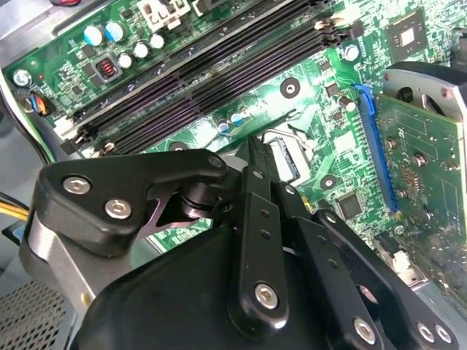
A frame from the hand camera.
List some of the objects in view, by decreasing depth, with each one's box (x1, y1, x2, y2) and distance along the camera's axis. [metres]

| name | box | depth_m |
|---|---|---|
| black square chip | [337, 192, 363, 220] | 0.217 |
| black square chip | [325, 83, 340, 97] | 0.170 |
| blue expansion slot | [353, 85, 398, 212] | 0.168 |
| silver capacitor | [337, 96, 357, 112] | 0.165 |
| black square chip | [320, 61, 331, 71] | 0.164 |
| black square chip | [387, 8, 428, 63] | 0.163 |
| black memory slot | [114, 29, 333, 155] | 0.156 |
| black memory slot | [83, 1, 308, 133] | 0.150 |
| black memory slot | [112, 25, 320, 144] | 0.150 |
| green motherboard | [5, 0, 467, 276] | 0.148 |
| black square chip | [90, 75, 103, 87] | 0.147 |
| black square chip | [82, 63, 96, 77] | 0.144 |
| black square chip | [82, 44, 96, 58] | 0.140 |
| green expansion card | [376, 95, 467, 300] | 0.139 |

